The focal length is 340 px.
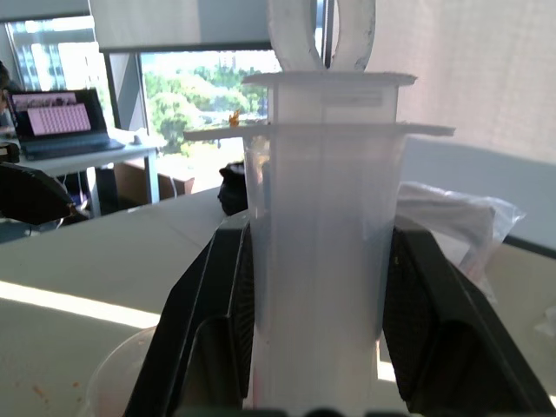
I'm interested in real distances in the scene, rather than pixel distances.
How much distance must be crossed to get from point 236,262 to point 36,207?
0.147 metres

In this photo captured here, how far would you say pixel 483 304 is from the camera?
0.062 m

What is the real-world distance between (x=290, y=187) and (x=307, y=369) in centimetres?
4.9

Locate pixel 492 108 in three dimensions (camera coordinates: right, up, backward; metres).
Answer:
(0.426, 0.196, -0.669)

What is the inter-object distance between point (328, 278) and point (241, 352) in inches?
1.03

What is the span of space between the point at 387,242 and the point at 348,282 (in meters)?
0.013

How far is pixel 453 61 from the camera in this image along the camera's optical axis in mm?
693

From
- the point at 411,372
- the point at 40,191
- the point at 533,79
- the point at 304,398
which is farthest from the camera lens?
the point at 533,79

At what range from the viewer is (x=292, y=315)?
85mm

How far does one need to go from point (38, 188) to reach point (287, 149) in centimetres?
15.3

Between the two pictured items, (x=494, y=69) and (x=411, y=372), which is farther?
(x=494, y=69)

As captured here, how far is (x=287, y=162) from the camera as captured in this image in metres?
0.073

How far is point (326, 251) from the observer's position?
7.8cm

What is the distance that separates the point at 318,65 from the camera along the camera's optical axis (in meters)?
0.073

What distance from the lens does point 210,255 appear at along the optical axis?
7.1 cm

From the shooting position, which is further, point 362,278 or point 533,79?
point 533,79

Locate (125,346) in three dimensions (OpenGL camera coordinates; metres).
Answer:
(-0.104, -0.096, -0.237)

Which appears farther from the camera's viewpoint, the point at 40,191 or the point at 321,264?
the point at 40,191

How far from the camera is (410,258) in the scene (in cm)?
7.0

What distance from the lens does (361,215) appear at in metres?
0.075

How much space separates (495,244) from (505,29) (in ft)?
1.291

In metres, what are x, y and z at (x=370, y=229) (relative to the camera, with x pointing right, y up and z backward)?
(0.021, -0.005, -0.076)

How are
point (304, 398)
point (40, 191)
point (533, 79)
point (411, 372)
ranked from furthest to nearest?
point (533, 79) → point (40, 191) → point (304, 398) → point (411, 372)
